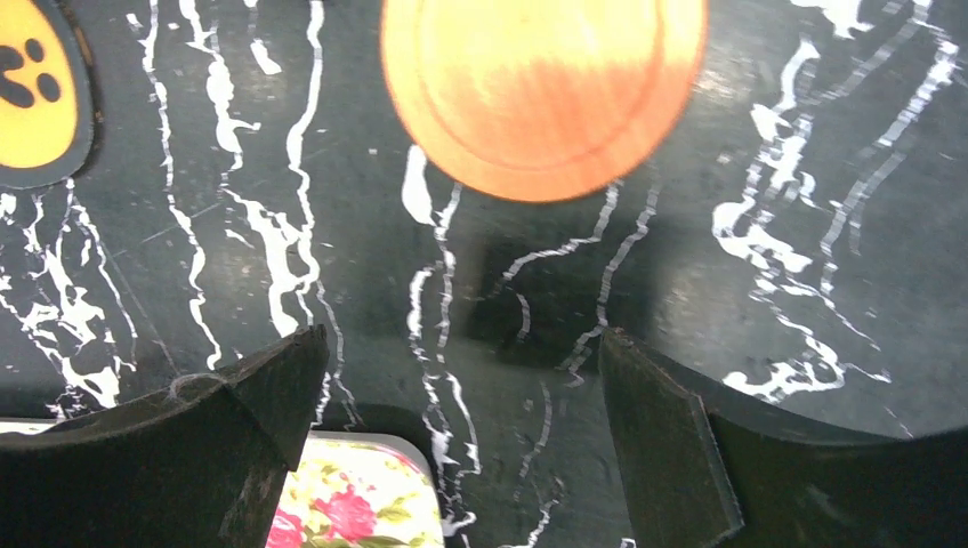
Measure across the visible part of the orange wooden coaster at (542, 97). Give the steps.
True size ≈ 8.4 cm
Edge pixels: (393, 101), (686, 101)
Size in pixels = 686 − 393 = 293 px
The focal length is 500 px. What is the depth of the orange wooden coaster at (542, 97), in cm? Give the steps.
Distance from the camera = focal length × true size ÷ size in pixels = 500 × 8.4 ÷ 293 = 14.3 cm
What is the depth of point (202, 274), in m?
0.19
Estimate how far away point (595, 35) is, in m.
0.14
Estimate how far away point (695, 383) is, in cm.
9.8
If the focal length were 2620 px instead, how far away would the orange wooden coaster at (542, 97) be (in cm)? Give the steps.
Distance from the camera = focal length × true size ÷ size in pixels = 2620 × 8.4 ÷ 293 = 75.1 cm
